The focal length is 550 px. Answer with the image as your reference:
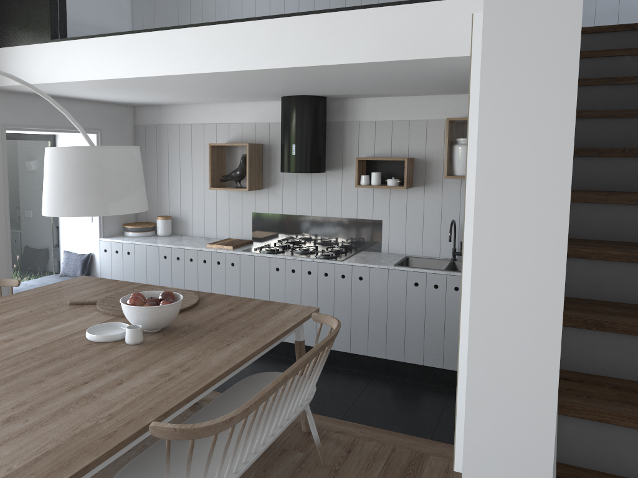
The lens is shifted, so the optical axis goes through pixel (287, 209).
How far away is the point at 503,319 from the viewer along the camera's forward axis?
1.13m

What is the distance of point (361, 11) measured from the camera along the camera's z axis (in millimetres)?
2983

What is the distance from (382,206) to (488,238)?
3880 mm

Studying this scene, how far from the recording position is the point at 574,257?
2.06m

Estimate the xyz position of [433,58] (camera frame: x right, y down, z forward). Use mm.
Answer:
(757, -785, 2863)

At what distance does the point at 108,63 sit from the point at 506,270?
3326mm

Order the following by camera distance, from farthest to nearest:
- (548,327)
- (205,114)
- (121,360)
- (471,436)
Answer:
(205,114) > (121,360) > (471,436) > (548,327)

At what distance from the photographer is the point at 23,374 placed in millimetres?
2259

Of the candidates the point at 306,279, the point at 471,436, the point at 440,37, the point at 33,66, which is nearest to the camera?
the point at 471,436

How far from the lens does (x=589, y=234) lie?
2284mm

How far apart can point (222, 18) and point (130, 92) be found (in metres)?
1.52

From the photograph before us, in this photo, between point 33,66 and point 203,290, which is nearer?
point 33,66

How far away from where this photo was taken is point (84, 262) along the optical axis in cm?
574

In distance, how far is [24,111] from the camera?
190 inches

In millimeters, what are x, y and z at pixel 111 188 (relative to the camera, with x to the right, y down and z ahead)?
(-728, -86, 2283)

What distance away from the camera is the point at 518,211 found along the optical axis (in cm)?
110

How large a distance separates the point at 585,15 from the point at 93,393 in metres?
4.24

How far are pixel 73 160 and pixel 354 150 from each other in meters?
3.19

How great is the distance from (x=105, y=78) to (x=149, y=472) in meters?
2.65

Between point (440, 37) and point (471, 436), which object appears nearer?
point (471, 436)

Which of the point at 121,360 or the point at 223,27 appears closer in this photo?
the point at 121,360

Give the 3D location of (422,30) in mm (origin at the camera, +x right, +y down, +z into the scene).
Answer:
(697, -928, 2855)

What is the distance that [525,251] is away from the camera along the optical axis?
110cm
